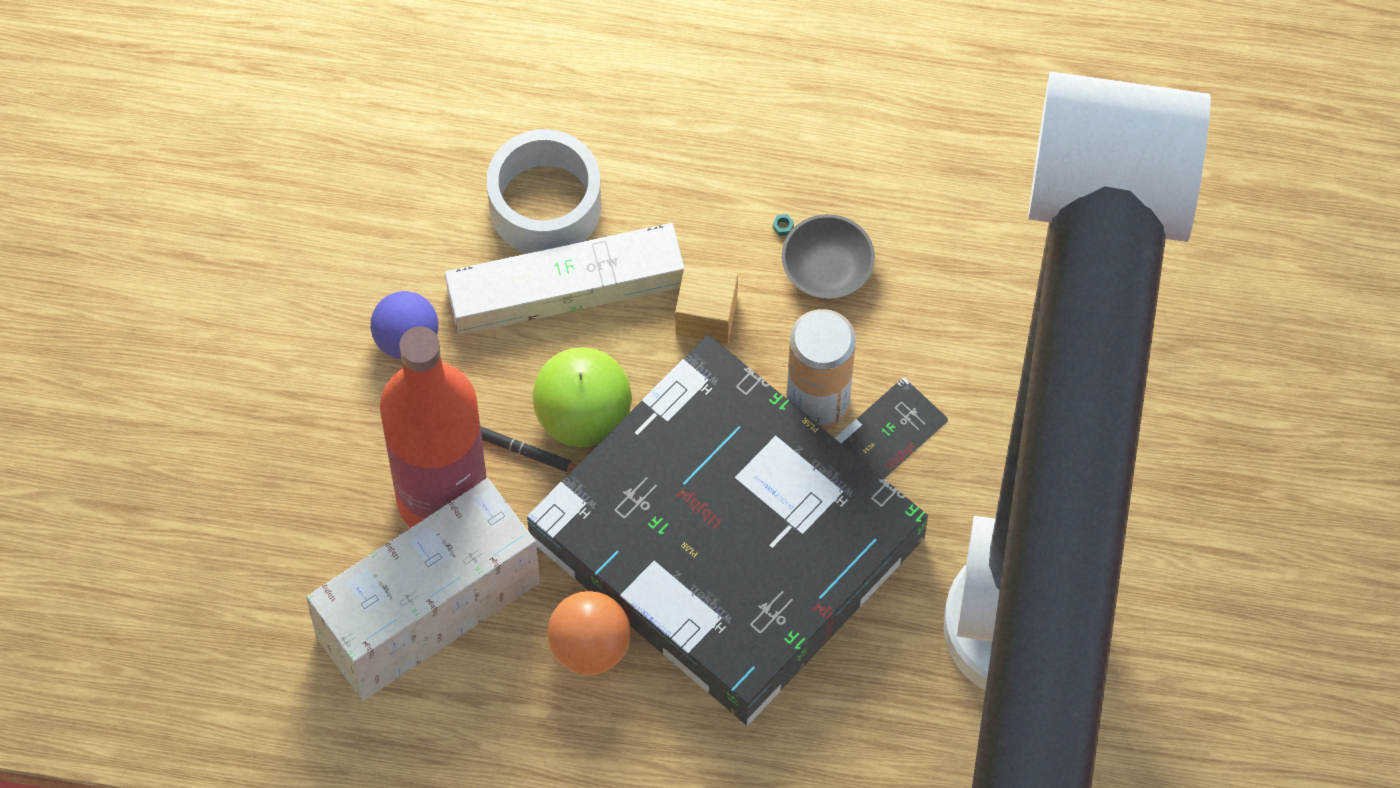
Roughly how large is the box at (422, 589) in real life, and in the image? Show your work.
Actual size ≈ 18.4 cm
Edge pixels: (328, 653), (521, 524)
Size in the image = √((521 − 328)² + (653 − 524)²) = 232 px
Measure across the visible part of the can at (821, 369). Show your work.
Actual size ≈ 5.2 cm
Edge pixels: (788, 366), (852, 372)
Size in the image = √((852 − 788)² + (372 − 366)²) = 64 px
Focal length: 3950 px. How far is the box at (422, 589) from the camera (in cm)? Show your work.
Depth = focal length × actual size / size in the image = 3950 × 18.4 / 232 = 313.3 cm
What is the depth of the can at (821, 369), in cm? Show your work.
Depth = focal length × actual size / size in the image = 3950 × 5.2 / 64 = 320.9 cm
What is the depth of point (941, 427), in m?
3.282
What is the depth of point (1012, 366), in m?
3.305
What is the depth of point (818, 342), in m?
3.166
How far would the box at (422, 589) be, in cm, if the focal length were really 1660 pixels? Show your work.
Depth = focal length × actual size / size in the image = 1660 × 18.4 / 232 = 131.7 cm
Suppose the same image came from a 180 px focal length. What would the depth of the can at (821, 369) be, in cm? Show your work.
Depth = focal length × actual size / size in the image = 180 × 5.2 / 64 = 14.6 cm
